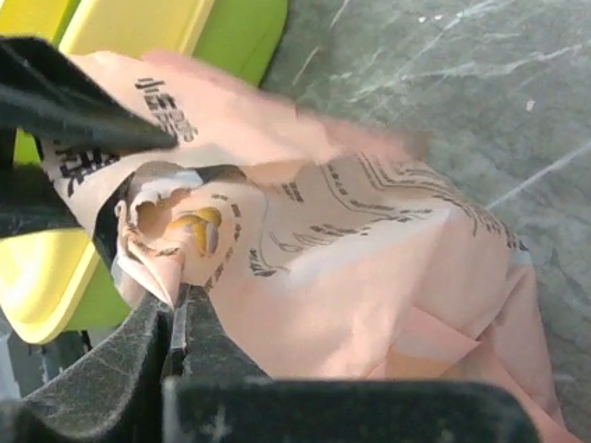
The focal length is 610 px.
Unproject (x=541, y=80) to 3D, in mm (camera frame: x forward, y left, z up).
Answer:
(300, -112, 66)

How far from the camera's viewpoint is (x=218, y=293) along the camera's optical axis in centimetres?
15.8

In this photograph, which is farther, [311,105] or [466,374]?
[311,105]

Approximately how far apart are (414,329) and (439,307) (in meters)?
0.014

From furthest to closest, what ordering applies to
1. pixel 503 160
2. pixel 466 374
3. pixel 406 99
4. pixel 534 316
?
pixel 406 99 → pixel 503 160 → pixel 534 316 → pixel 466 374

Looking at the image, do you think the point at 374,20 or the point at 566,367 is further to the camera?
the point at 374,20

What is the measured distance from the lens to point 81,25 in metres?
0.349

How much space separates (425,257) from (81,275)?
0.273 meters

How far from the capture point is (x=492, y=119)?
312 mm

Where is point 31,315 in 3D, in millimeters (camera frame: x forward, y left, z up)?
(414, 191, -68)

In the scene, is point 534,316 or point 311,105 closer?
point 534,316

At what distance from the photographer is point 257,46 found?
428 millimetres

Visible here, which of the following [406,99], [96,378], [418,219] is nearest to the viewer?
[96,378]

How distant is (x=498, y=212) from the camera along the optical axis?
29.6 cm

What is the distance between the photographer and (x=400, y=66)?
0.362 metres

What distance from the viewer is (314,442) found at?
33 millimetres

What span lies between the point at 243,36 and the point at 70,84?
20.1cm

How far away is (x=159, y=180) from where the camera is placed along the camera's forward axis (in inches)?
6.51

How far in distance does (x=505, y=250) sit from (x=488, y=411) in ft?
0.688

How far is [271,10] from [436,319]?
0.294 meters

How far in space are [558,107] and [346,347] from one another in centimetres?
17.8

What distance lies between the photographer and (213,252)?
15.7 centimetres

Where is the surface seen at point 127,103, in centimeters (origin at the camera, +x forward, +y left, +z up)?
(22.8, 6.5, 4.6)
